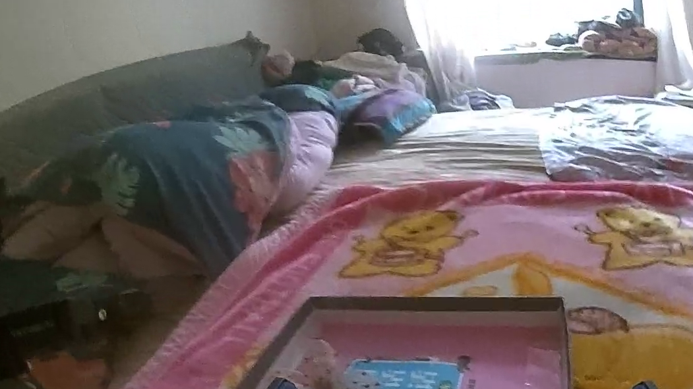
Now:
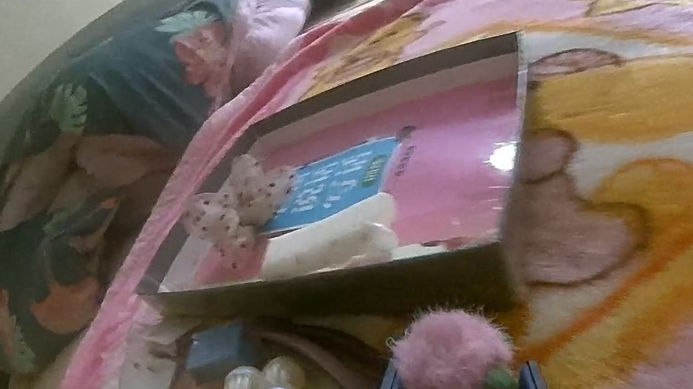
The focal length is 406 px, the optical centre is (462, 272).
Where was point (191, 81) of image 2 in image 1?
[238, 207]
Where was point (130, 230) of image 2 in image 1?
[141, 323]
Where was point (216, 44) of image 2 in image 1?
[265, 177]
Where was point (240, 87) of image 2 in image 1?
[273, 222]
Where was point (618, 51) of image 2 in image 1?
[625, 315]
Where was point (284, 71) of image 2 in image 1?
[320, 225]
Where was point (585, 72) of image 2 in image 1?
[601, 335]
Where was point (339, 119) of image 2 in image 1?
[397, 323]
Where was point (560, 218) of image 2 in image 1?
out of view
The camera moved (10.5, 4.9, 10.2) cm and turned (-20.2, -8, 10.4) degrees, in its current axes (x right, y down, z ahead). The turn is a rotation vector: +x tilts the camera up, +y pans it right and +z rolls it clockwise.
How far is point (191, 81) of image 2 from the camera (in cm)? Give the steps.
In image 1: (238, 207)
Lens distortion: too large to triangulate
Depth by eye ≈ 49.1 cm
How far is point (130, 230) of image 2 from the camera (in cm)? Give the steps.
In image 1: (141, 323)
Lens distortion: too large to triangulate
Depth by eye ≈ 53.2 cm
